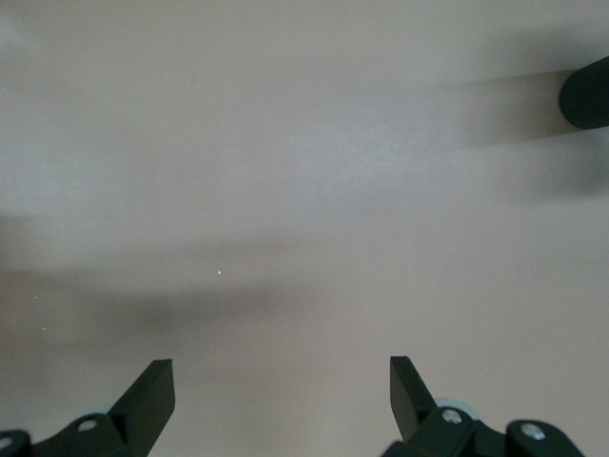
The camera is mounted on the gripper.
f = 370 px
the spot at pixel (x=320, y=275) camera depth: 60.6 cm.
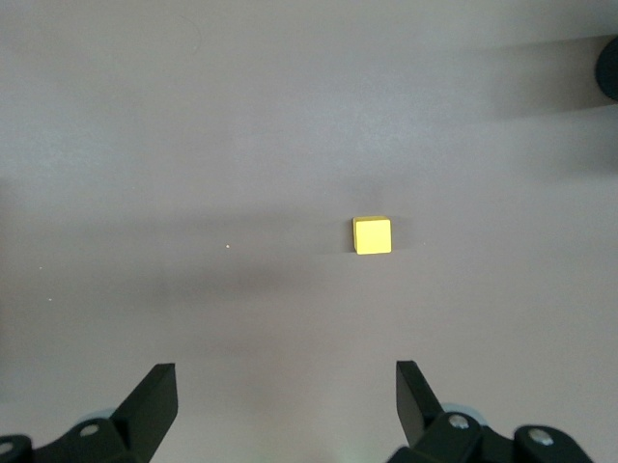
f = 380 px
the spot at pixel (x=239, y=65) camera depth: 54.7 cm.
